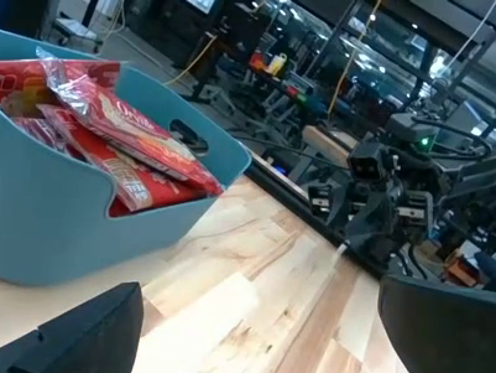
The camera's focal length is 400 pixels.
Counting only the direction the gripper points, the teal basket at pixel x=19, y=203 is ahead of the jaw tips by 14.6 cm.
To center the red plastic popcorn bag at pixel x=104, y=112 on the tool axis, the gripper moves 10.6 cm left and 3.2 cm up.
In the left-right direction, the teal basket at pixel x=19, y=203 is displaced from the claw by 14.0 cm left.
Along the gripper's pointing direction, the red plastic popcorn bag at pixel x=104, y=112 lies ahead of the fingertips by 23.8 cm.
